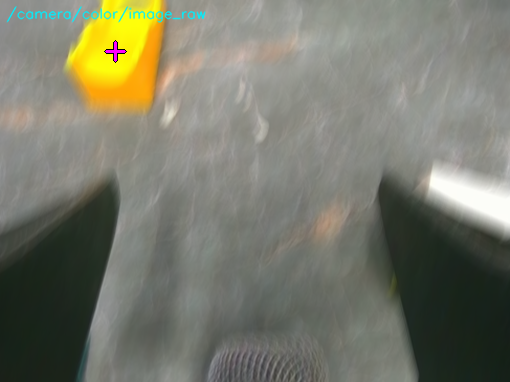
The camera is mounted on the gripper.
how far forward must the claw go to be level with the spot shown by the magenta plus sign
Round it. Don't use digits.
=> four inches
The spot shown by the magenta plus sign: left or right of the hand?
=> left
